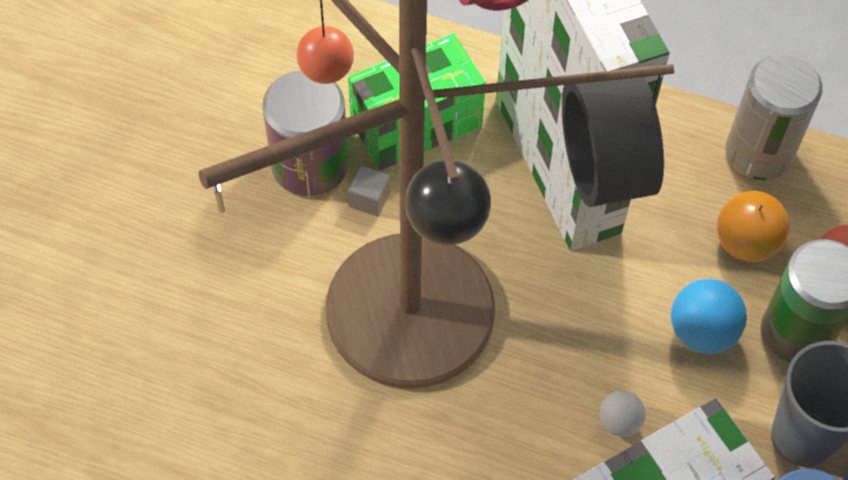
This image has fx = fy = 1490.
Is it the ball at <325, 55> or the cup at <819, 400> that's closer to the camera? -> ball
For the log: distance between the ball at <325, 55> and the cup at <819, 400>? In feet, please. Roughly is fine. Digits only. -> 2
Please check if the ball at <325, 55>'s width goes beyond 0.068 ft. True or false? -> True
